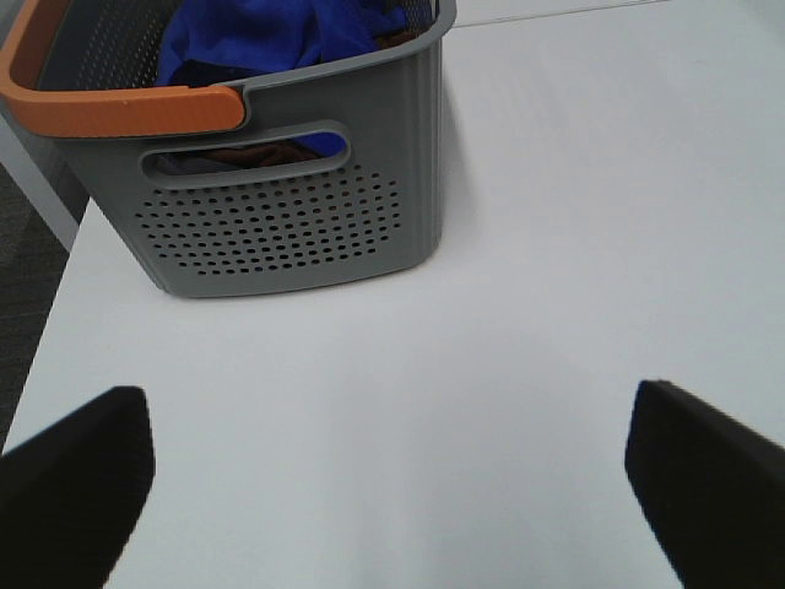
Is the basket at [296, 226] down or up from the orange handle at [117, 109], going by the image?
A. down B. up
A. down
Which way, left or right, should the orange handle at [117, 109] be dragged across the image to reach the basket at [296, 226]?
A. left B. right
B. right
